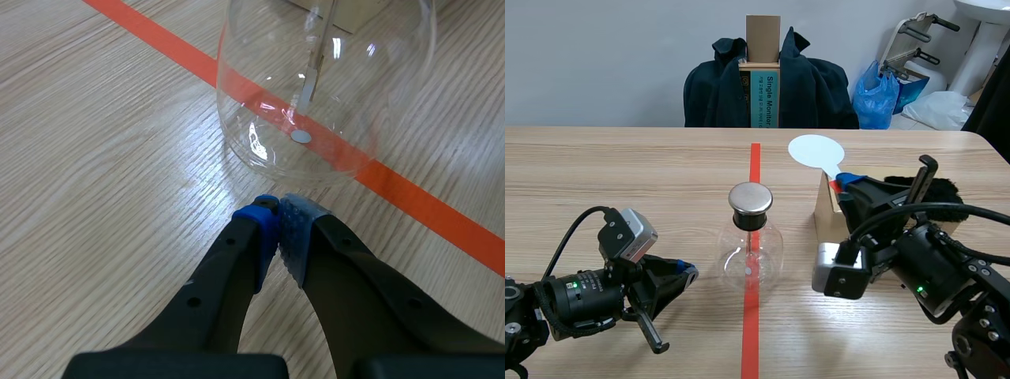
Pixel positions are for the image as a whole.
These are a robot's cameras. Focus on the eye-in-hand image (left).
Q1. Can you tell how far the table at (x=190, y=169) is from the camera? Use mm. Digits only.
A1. 173

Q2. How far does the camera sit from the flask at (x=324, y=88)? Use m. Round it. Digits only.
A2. 0.21

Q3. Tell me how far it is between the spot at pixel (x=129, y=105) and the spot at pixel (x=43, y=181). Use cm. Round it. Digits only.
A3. 7

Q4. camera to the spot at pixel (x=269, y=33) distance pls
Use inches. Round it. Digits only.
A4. 9

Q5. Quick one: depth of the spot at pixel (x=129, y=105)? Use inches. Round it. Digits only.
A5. 8

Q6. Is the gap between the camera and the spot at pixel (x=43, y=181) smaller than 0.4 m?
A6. yes

